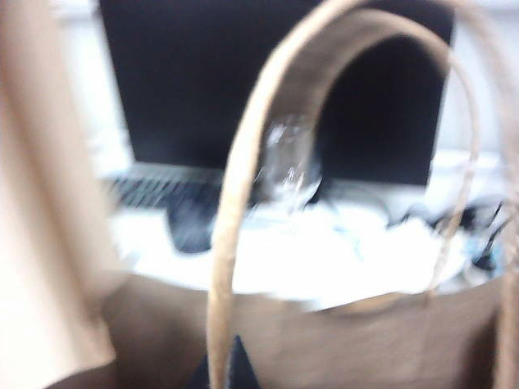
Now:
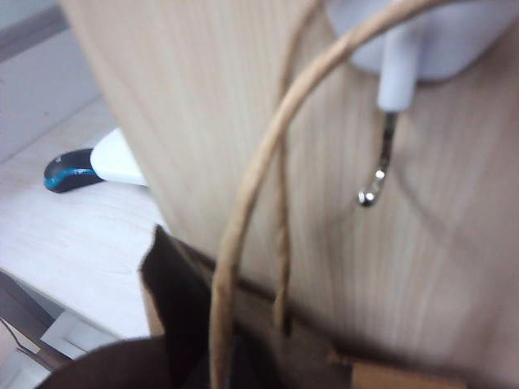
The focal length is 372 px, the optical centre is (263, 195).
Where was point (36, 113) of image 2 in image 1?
out of view
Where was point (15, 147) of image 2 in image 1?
out of view
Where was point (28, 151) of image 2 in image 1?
out of view
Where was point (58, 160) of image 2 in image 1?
out of view
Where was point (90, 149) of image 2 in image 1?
out of view
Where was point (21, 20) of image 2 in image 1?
out of view
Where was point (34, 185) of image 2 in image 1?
out of view
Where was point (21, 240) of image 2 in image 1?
out of view
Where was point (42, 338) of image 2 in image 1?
out of view
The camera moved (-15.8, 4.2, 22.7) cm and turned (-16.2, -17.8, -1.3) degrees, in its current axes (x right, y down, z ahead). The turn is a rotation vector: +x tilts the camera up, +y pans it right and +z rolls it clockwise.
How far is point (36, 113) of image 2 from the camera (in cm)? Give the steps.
Match in image 1: out of view, so can't triangulate
Depth by eye ≈ 61.1 cm
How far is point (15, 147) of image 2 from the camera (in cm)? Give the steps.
Match in image 1: out of view, so can't triangulate
Depth by eye ≈ 59.9 cm
